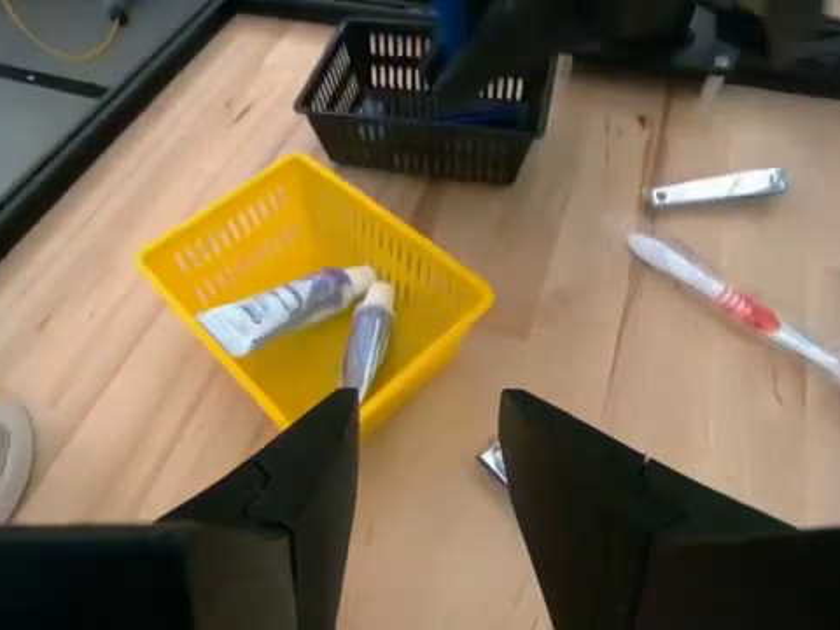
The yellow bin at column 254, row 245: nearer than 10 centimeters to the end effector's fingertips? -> No.
